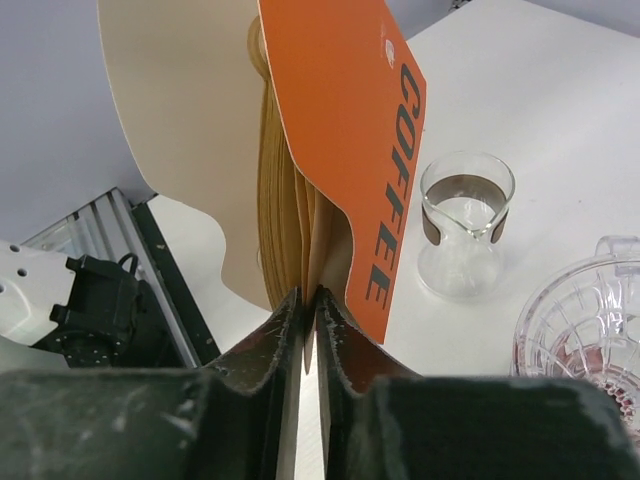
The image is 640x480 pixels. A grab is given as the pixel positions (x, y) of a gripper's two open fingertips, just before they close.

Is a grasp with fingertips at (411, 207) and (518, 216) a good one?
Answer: Yes

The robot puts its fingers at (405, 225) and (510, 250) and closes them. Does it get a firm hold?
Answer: No

